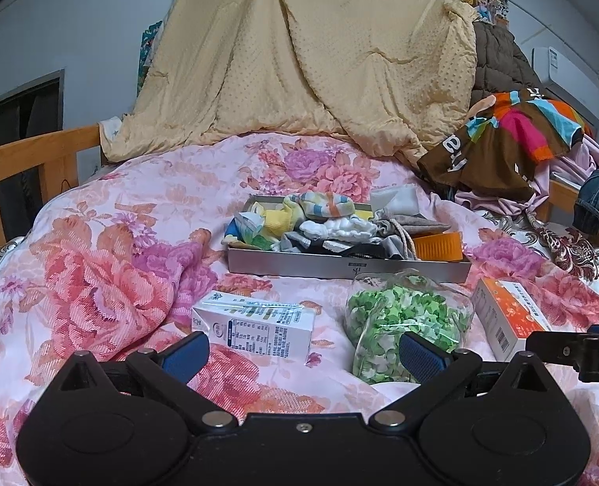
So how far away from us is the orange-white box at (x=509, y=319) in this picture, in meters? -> 0.27 m or so.
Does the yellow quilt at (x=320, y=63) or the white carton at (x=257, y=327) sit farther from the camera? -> It's the yellow quilt.
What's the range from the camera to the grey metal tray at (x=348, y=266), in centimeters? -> The depth is 38 cm.
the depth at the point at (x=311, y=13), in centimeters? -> Close to 89 cm.
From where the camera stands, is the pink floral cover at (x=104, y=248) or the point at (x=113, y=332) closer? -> Should be the point at (x=113, y=332).
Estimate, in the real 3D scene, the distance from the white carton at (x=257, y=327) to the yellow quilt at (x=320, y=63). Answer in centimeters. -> ~97 cm
